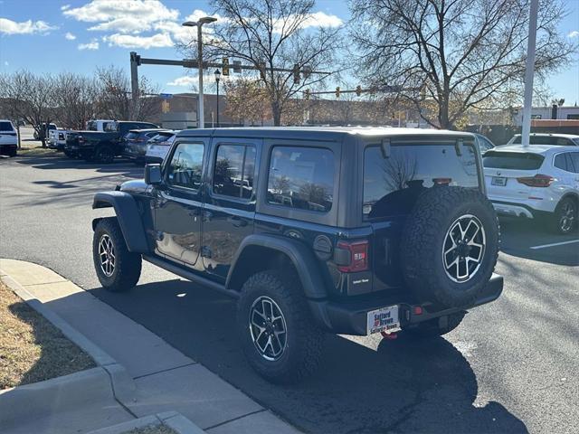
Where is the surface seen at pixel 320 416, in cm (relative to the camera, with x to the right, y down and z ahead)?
(21, 134, 393)

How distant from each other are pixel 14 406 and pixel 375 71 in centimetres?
1747

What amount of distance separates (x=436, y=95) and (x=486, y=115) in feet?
8.19

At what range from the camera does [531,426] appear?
12.5ft

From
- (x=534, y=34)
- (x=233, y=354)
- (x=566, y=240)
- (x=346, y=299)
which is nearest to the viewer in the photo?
(x=346, y=299)

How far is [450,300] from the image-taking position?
13.3 ft

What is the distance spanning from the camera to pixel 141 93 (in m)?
38.8

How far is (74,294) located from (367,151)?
162 inches

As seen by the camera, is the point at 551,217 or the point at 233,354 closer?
the point at 233,354

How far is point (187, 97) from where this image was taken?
74.9m

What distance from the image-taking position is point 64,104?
3838 cm

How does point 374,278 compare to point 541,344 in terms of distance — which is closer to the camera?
point 374,278

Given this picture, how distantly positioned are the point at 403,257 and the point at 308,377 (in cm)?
117

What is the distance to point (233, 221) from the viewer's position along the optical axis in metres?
4.84

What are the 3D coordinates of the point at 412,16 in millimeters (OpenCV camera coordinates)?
(3916, -6402, 18656)

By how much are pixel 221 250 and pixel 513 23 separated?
1631 centimetres

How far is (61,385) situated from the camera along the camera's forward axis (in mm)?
3898

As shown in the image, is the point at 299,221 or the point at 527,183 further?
the point at 527,183

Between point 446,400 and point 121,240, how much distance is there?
3885 mm

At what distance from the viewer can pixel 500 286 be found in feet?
15.7

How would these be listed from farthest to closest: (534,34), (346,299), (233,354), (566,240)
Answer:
(534,34), (566,240), (233,354), (346,299)

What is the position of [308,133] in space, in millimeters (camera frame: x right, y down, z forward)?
(144, -619, 4316)

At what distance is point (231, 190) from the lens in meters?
4.98
